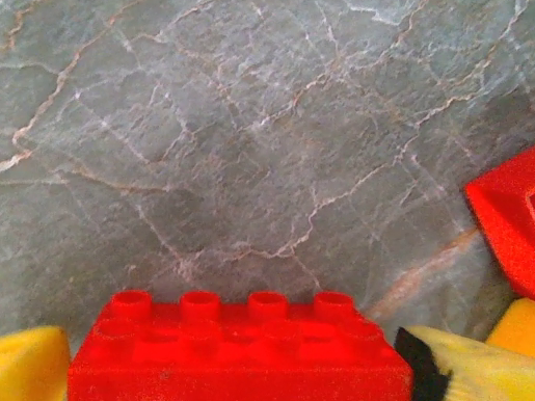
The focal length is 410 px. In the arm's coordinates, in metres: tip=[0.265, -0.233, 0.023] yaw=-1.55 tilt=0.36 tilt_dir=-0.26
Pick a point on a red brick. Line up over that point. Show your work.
Red brick: pixel (236, 374)
Where the gripper would land: (226, 348)
Error right in the picture ≈ 0.000 m
Error up in the picture ≈ 0.005 m, ignoring height (the point only appears below the landing spot because of the viewpoint)
Picture right, in the arm's axes = (cos(yaw), sin(yaw)) = (cos(-1.55), sin(-1.55)) = (0.021, -1.000)
Picture up, in the arm's axes = (-sin(yaw), cos(yaw)) = (1.000, 0.021)
Move = error right × picture right + error up × picture up = 0.000 × (0.021, -1.000) + 0.005 × (1.000, 0.021) = (0.005, 0.000) m
New position = tip + move = (0.265, -0.233) + (0.005, 0.000) = (0.270, -0.233) m
Length of the move = √(0.005² + 0.000²) = 0.005 m
Lined up before moving (within 0.02 m)? 0.005 < 0.02, so yes
